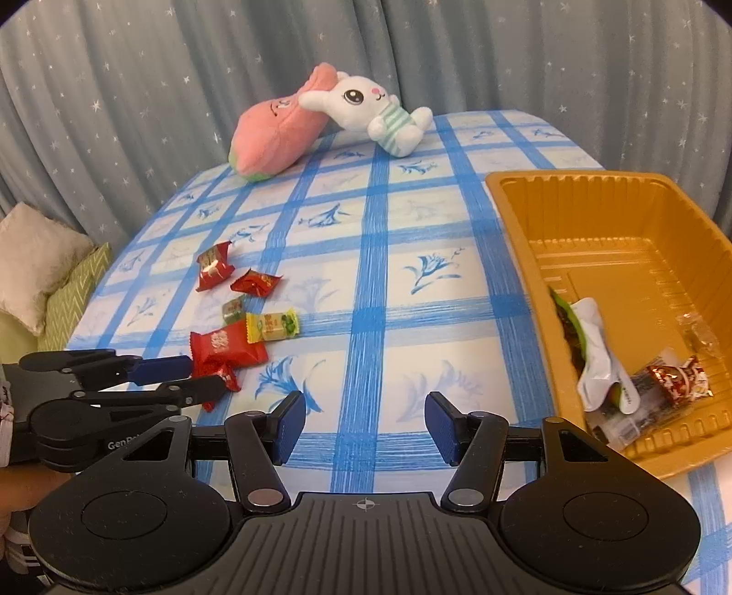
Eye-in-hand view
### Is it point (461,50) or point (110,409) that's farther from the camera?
point (461,50)

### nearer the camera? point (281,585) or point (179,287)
point (281,585)

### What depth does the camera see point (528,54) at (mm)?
523mm

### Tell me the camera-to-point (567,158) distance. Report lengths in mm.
397mm

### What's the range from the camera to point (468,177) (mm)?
399mm

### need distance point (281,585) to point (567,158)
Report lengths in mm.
545mm

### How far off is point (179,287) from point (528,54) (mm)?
813mm

